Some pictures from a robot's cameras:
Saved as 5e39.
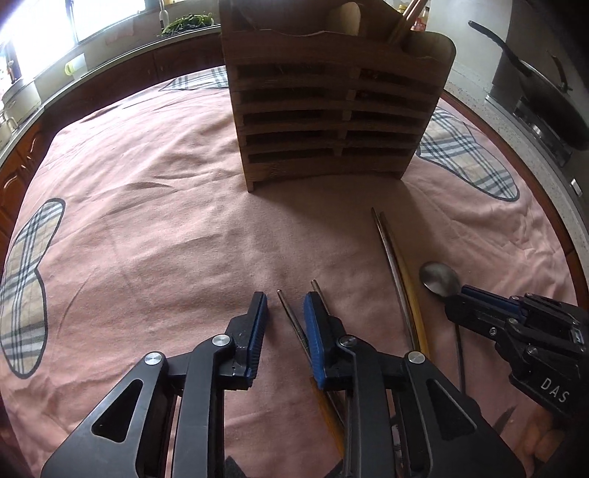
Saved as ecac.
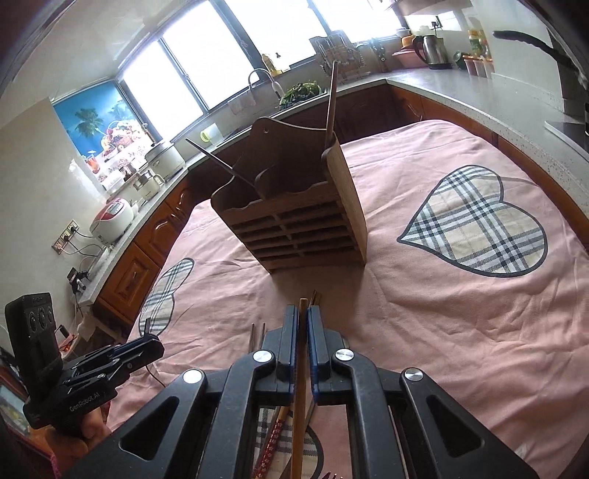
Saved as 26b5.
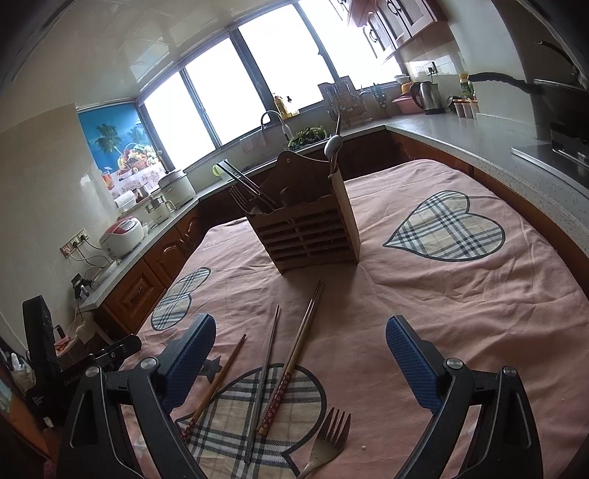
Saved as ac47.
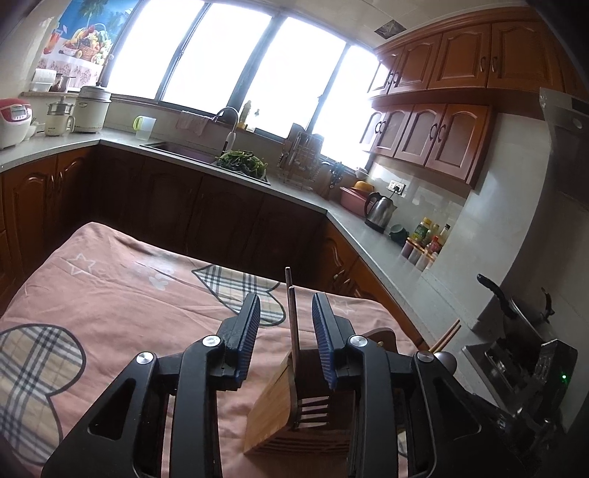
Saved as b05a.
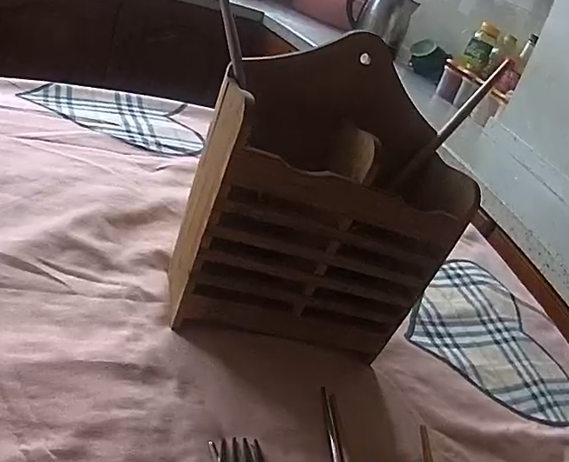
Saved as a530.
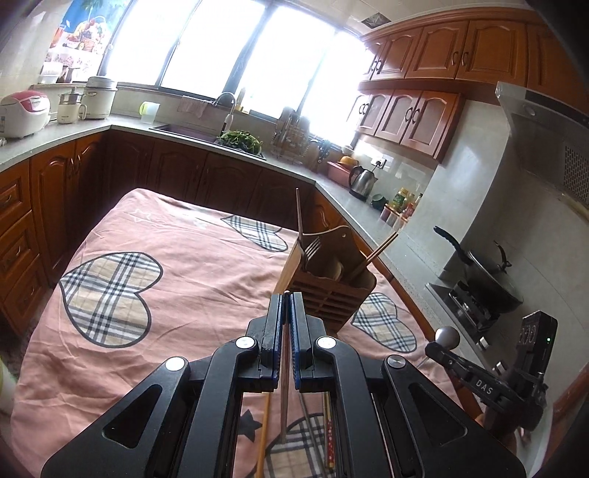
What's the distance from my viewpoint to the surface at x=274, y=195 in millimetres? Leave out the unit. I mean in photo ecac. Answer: 222
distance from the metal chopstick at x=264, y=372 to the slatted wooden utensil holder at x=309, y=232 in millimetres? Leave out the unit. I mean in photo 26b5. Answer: 203
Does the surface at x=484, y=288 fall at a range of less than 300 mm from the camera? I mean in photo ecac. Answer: Yes.
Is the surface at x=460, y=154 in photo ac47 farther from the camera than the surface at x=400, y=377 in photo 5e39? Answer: Yes.
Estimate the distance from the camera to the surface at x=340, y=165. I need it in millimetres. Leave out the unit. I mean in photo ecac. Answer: 214
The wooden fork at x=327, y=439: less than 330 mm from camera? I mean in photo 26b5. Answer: Yes.
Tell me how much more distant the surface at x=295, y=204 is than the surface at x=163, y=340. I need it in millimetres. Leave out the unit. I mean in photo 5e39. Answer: 51
